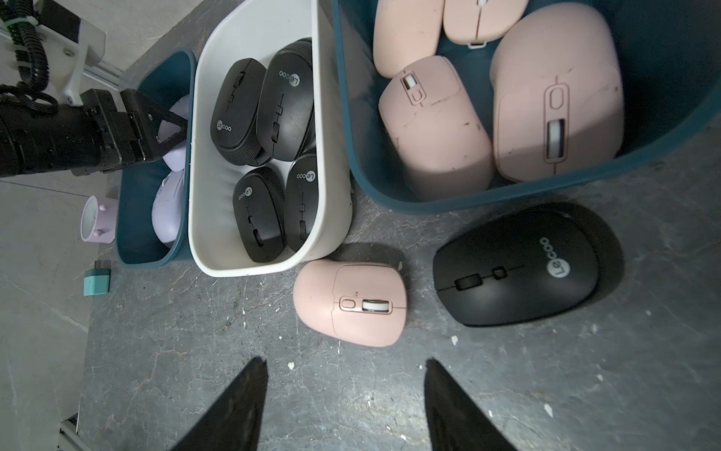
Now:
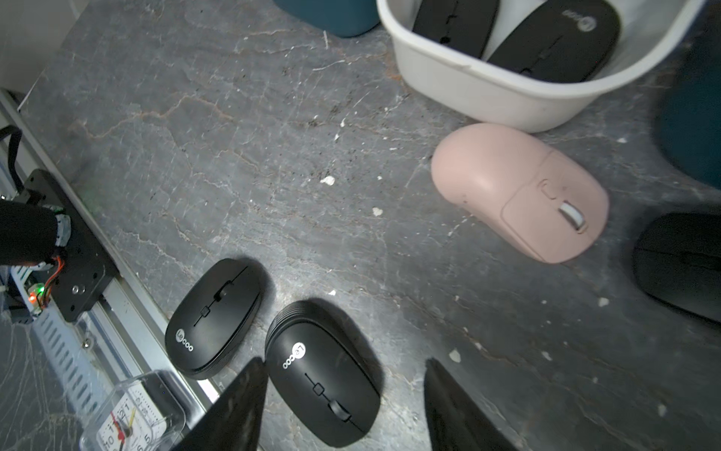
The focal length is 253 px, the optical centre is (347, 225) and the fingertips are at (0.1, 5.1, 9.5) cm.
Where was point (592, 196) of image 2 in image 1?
[381, 281]
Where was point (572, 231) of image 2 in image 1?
[384, 316]
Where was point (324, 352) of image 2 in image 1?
out of view
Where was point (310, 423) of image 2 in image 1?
out of view
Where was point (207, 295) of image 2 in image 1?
out of view
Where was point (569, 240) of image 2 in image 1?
[389, 322]
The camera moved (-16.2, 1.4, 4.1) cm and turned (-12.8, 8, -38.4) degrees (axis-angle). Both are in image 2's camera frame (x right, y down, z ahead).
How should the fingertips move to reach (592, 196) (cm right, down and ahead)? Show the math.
Same point in image 1: (381, 281)
Lens distortion: small
Corrected for the turn = (381, 281) rotated by (12.8, -8, 38.4) degrees = (325, 225)
Disparity in x = 325 - 592 = -267 px
Pixels from centre = 325 - 347 = -22 px
Depth = (focal length * move right - pixels from centre * move ahead) / disparity = (253 * (-16.2) - (-22) * 4.1) / (-267) = (-4098.6 - (-90.2)) / (-267) = -4008.4 / (-267) = 15.0 cm
Right of the camera = (x - centre x) * depth / focal length = (592 - 347) * 15.0 / 253 = 14.5 cm
Down from the camera = (y - centre y) * depth / focal length = (196 - 225) * 15.0 / 253 = -1.7 cm
Offset = (right, down, depth) - fingertips = (14.5, -1.7, 15.0) - (0.1, 5.1, 9.5) = (14.4, -6.8, 5.5) cm
Between the fingers? no
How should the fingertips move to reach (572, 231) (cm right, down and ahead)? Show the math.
Same point in image 1: (384, 316)
Lens distortion: small
Corrected for the turn = (384, 316) rotated by (12.8, -8, 38.4) degrees = (306, 252)
Disparity in x = 306 - 572 = -266 px
Pixels from centre = 306 - 347 = -41 px
Depth = (focal length * move right - pixels from centre * move ahead) / disparity = (253 * (-16.2) - (-41) * 4.1) / (-266) = (-4098.6 - (-168.1)) / (-266) = -3930.5 / (-266) = 14.8 cm
Right of the camera = (x - centre x) * depth / focal length = (572 - 347) * 14.8 / 253 = 13.2 cm
Down from the camera = (y - centre y) * depth / focal length = (231 - 225) * 14.8 / 253 = 0.4 cm
Offset = (right, down, depth) - fingertips = (13.2, 0.4, 14.8) - (0.1, 5.1, 9.5) = (13.1, -4.7, 5.3) cm
Between the fingers? no
